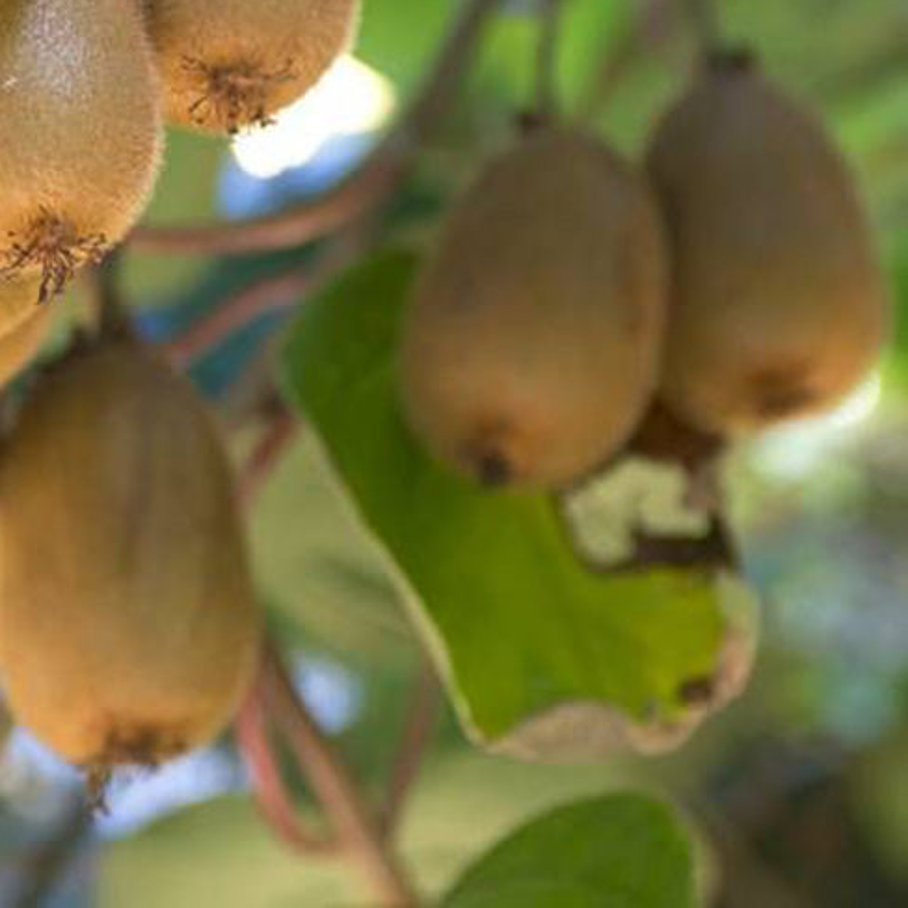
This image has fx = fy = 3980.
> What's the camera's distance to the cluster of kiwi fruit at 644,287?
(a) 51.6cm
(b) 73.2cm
b
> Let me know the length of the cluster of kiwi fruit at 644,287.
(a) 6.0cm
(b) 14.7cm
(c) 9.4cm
c
